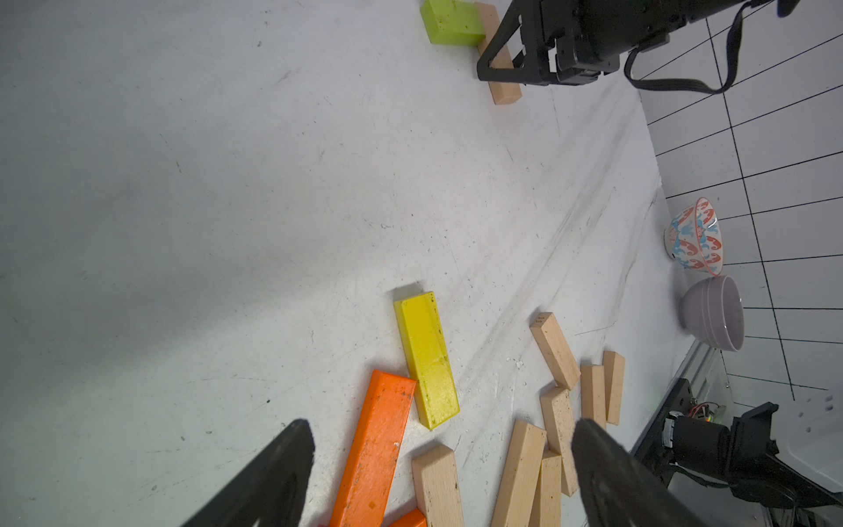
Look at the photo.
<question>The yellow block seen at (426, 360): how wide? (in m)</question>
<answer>0.031</answer>
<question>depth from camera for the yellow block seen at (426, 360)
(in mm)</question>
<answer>214</answer>
